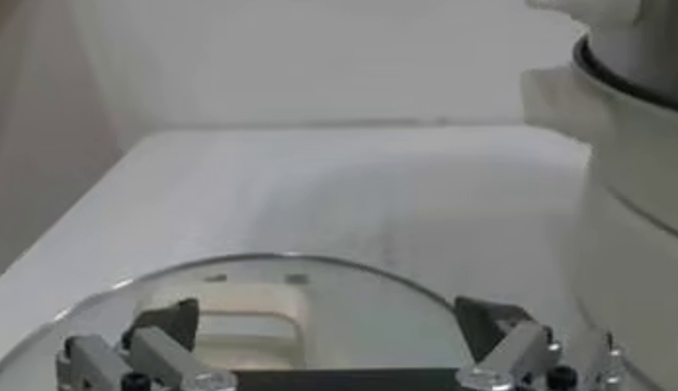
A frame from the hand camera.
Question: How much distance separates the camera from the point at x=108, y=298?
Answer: Approx. 41.8 cm

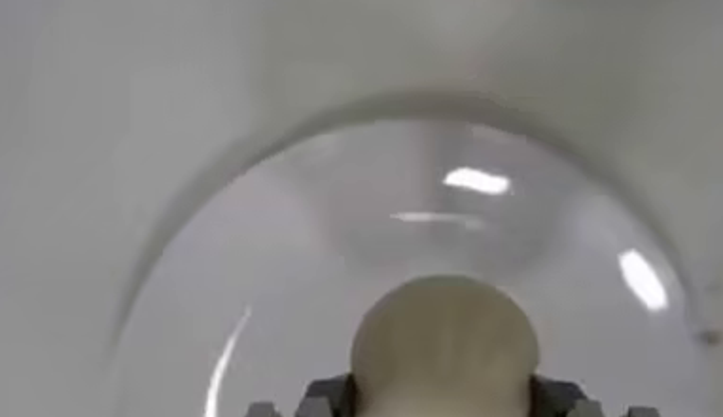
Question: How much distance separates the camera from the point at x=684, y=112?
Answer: Approx. 36.8 cm

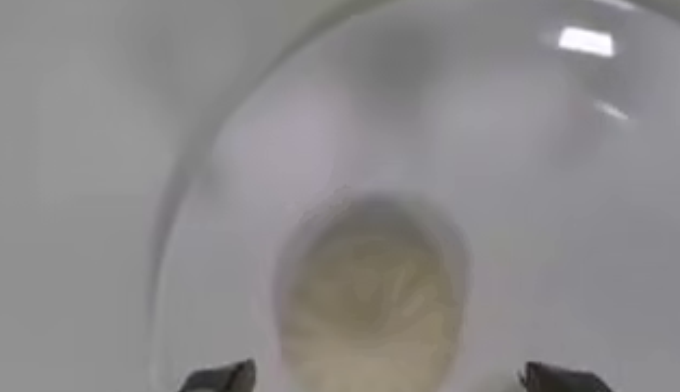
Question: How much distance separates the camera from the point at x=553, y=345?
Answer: Approx. 31.5 cm

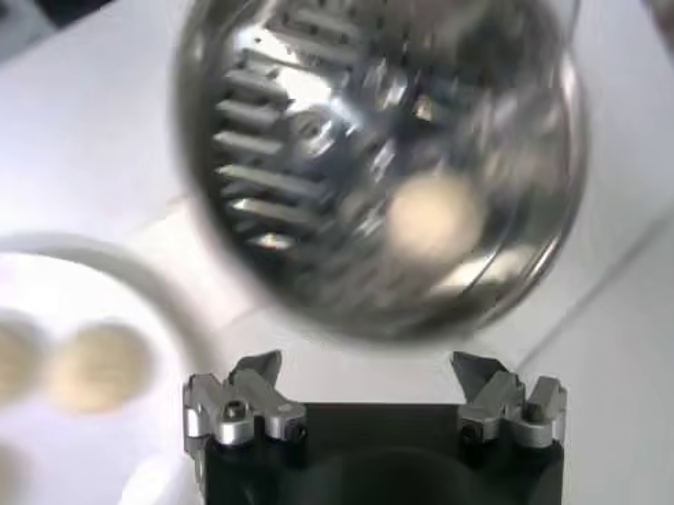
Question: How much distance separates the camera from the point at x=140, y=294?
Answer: Approx. 44.0 cm

